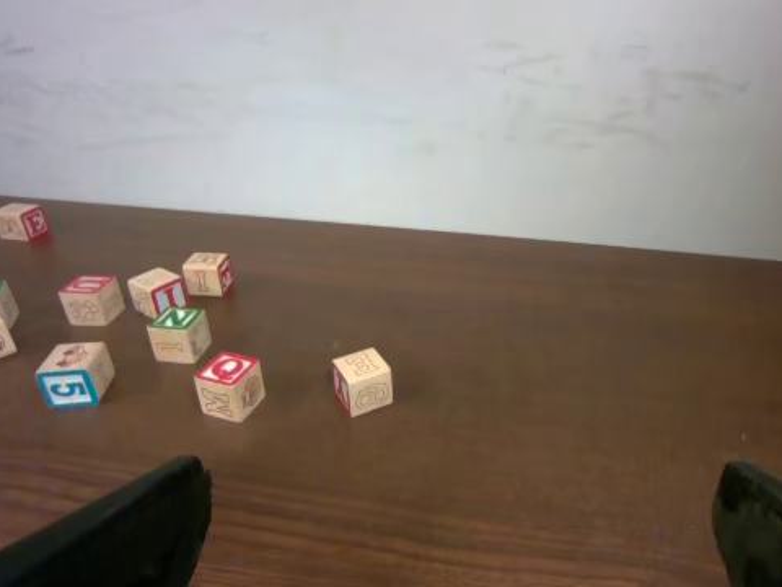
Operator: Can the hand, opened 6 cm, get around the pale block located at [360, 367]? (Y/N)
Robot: Y
